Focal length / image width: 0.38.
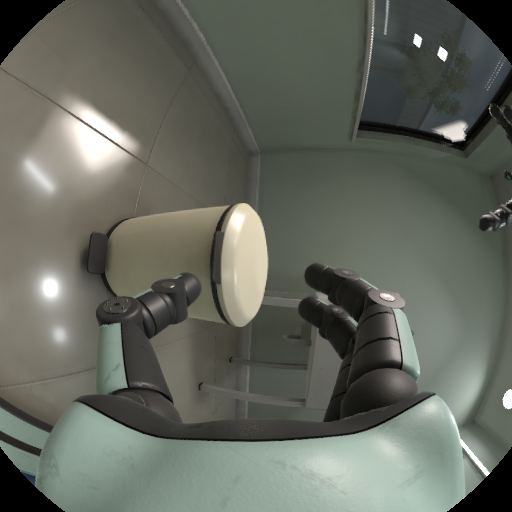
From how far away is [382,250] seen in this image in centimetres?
114.6

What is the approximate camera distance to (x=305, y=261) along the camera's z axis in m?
1.286

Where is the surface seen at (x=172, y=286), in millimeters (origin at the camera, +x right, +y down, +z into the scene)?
(-55, 20, 117)

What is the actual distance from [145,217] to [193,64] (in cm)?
90.2

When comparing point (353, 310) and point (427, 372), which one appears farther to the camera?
point (427, 372)

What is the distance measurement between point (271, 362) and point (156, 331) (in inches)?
48.38

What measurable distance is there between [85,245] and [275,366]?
1.181m

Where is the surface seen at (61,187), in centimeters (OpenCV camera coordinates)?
(-42.5, -15.0, 24.6)

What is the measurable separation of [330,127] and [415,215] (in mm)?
917

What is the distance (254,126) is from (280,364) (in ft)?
5.395

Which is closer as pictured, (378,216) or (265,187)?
(378,216)

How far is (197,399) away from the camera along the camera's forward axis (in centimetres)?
75.7

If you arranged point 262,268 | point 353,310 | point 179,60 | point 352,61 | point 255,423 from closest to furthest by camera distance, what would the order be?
point 255,423
point 353,310
point 262,268
point 179,60
point 352,61

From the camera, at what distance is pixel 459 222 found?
3.115 feet

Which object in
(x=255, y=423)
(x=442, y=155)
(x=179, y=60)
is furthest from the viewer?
(x=442, y=155)

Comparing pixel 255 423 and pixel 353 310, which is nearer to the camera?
pixel 255 423

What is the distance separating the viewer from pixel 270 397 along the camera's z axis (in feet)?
2.313

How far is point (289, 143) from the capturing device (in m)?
1.354

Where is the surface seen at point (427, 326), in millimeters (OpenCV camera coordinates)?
(1276, 525, 960)

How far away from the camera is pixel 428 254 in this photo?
3.381ft

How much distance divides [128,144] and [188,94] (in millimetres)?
470

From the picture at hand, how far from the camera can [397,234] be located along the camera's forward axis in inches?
44.25

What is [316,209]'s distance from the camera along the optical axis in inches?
51.61
